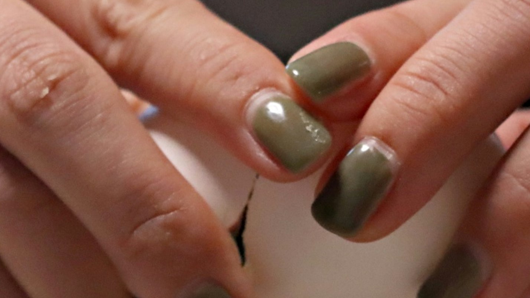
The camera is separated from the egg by 37.7 cm.
